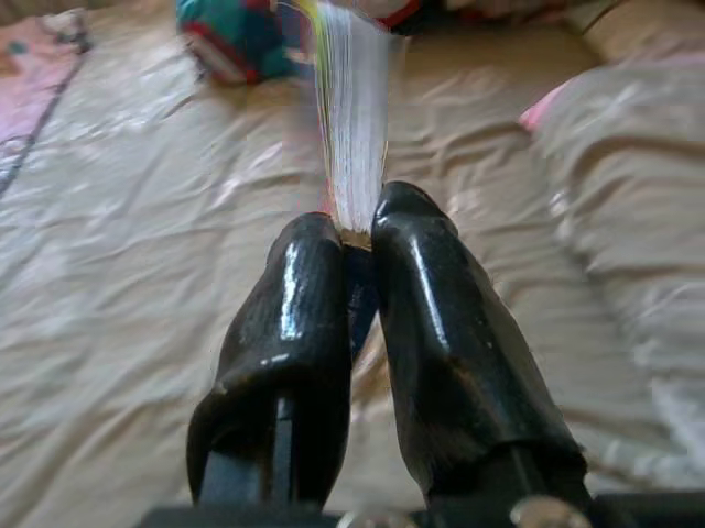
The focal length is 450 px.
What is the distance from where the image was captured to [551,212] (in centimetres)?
48.7

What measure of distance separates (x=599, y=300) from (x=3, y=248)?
77.0cm

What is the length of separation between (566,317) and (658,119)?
203 millimetres

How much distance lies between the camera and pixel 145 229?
0.606 metres

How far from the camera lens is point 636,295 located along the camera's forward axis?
35.5cm

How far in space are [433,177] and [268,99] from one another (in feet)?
1.191

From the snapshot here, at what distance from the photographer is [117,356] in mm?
476

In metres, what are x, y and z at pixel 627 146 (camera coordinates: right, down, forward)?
(0.261, -0.105, 0.404)

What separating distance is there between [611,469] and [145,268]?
1.747 feet

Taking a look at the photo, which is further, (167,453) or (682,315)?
(167,453)

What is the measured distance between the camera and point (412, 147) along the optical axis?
61.1 cm

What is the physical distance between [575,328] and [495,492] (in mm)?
391

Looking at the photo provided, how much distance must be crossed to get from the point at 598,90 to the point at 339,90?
0.474 meters

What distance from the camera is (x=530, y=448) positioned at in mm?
66

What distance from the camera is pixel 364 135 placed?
9.8cm

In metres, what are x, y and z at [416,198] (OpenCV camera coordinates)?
(0.013, -0.012, 0.086)

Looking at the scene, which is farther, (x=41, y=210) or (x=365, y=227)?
(x=41, y=210)

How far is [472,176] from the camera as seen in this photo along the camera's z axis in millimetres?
564

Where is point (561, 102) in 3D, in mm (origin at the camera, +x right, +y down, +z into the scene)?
(245, -180, 499)

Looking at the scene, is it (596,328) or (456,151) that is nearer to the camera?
(596,328)

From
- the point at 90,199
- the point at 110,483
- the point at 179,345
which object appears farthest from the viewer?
the point at 90,199

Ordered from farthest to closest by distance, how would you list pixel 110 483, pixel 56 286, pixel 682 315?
pixel 56 286
pixel 110 483
pixel 682 315

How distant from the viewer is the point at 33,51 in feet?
3.250
